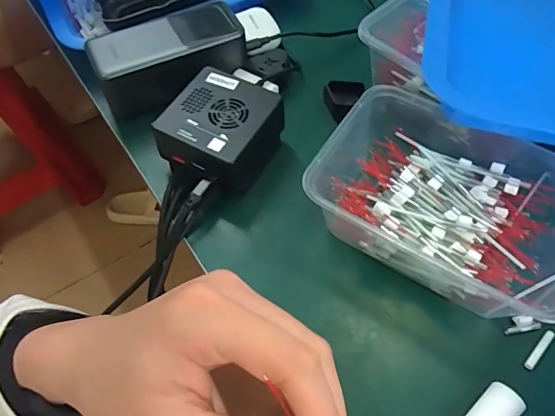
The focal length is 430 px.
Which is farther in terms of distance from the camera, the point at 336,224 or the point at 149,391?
the point at 336,224

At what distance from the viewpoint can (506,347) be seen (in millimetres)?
283

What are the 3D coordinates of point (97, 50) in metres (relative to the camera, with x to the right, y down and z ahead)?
(-0.150, -0.131, 0.365)

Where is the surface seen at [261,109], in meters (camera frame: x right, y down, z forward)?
(-0.011, -0.074, 0.327)

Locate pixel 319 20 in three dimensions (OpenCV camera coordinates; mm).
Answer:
(48, -213, 498)

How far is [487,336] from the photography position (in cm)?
28.8

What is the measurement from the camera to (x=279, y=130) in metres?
0.357

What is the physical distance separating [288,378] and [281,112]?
9.76 inches

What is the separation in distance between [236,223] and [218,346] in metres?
0.201

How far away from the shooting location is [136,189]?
1199 mm

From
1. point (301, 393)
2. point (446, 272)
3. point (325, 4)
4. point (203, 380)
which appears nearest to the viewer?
point (301, 393)

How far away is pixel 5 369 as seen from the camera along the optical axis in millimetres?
203

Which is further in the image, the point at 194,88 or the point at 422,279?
the point at 194,88

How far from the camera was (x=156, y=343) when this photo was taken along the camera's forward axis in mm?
150

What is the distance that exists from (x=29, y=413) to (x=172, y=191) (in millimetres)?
176

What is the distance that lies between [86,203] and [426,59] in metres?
1.119

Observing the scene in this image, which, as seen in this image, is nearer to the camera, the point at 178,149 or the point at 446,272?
the point at 446,272

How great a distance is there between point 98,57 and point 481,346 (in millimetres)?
364

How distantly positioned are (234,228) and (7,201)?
914mm

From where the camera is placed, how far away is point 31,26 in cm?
74.5

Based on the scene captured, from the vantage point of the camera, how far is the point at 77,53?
396 mm

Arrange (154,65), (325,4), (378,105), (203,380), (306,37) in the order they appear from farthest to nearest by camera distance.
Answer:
(325,4), (306,37), (154,65), (378,105), (203,380)

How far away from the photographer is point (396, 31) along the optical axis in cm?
35.6
